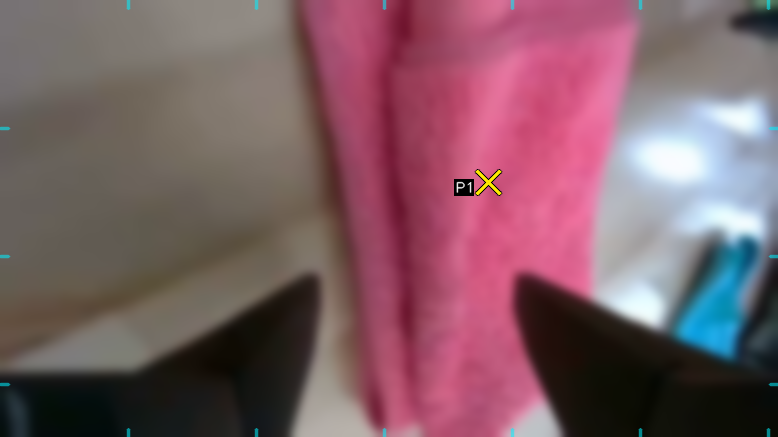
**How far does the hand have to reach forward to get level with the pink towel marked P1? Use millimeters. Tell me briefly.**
Around 25 mm to go.

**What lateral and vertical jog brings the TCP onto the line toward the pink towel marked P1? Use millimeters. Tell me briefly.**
Just 21 mm to the right and 23 mm up.

